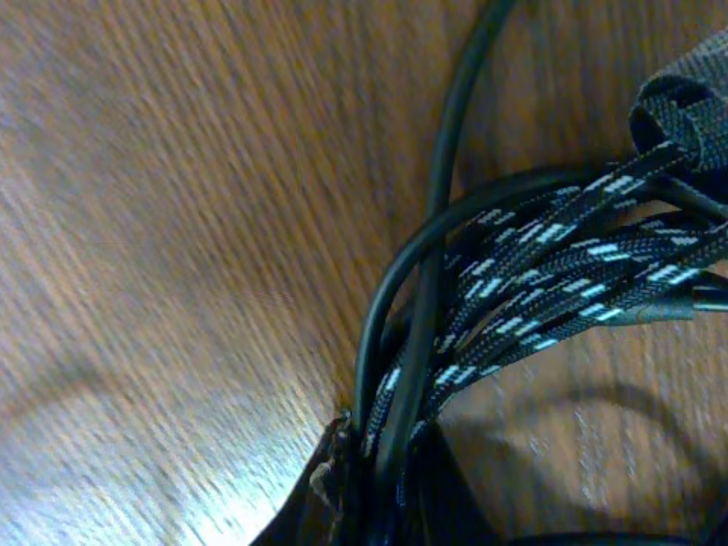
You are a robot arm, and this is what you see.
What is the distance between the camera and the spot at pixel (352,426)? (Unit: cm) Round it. 9
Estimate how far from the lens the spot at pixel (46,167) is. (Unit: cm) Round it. 8
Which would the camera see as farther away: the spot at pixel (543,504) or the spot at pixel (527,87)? spot at pixel (543,504)
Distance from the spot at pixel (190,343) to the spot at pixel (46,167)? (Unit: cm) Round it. 4
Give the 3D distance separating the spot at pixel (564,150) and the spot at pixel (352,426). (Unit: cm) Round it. 6
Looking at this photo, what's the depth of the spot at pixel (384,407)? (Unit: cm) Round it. 8
